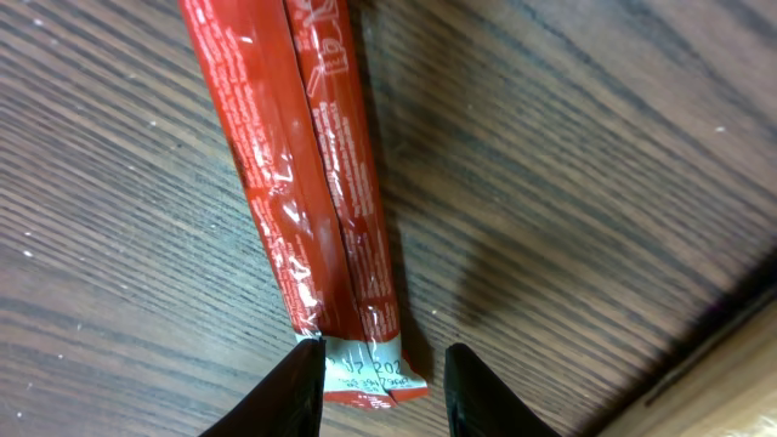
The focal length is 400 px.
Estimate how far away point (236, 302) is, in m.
0.108
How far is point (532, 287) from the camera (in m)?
0.097
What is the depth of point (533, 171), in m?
0.083
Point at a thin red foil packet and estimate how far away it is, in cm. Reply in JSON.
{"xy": [273, 44], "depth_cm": 6.9}
